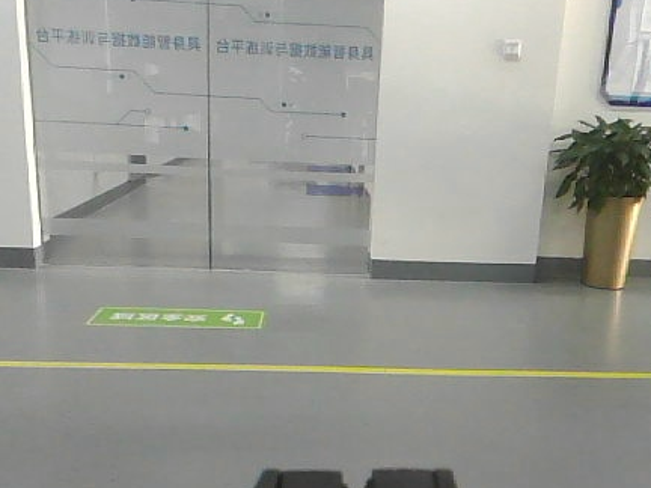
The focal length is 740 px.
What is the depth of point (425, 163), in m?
3.941
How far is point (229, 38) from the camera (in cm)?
379.6
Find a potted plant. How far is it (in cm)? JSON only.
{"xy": [617, 161], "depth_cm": 379.7}
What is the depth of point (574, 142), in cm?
393.8
